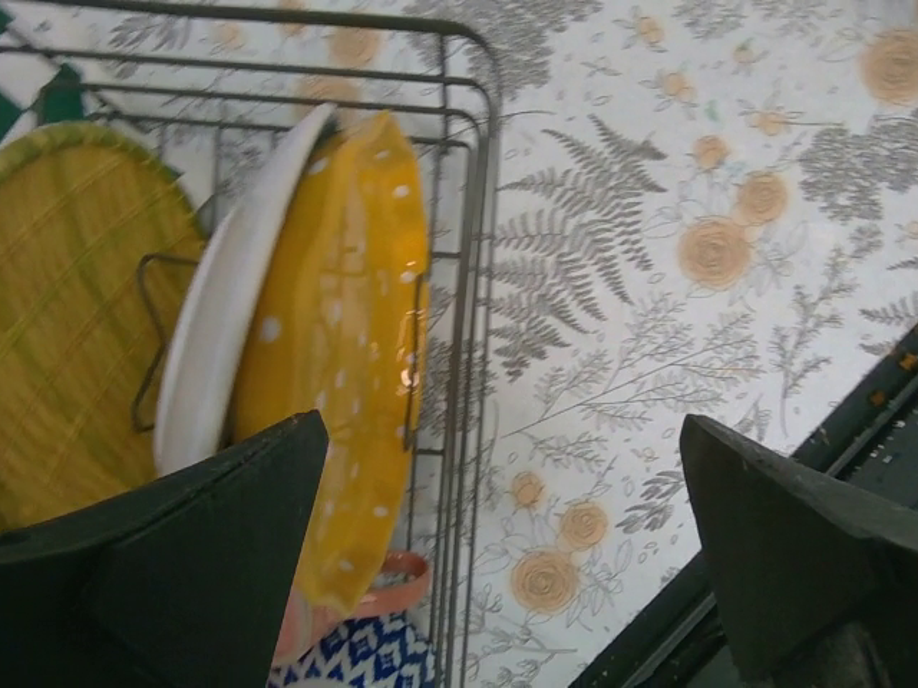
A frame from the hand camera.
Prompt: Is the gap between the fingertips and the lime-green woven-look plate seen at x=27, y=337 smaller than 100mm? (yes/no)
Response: No

